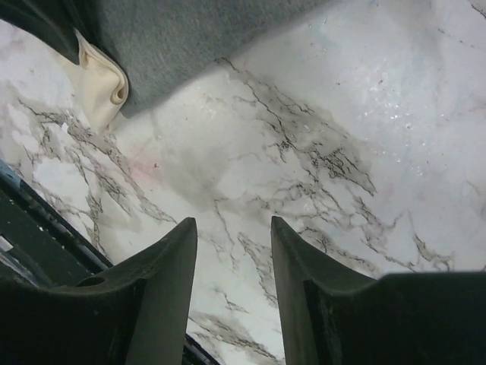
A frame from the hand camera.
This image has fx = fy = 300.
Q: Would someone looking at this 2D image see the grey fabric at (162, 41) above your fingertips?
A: Yes.
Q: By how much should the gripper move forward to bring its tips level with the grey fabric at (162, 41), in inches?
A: I'd say 3.9 inches.
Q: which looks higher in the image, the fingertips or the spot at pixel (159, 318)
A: The fingertips are higher in the image.
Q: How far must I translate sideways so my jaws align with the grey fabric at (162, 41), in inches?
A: For the grey fabric at (162, 41): 1.7 inches left.
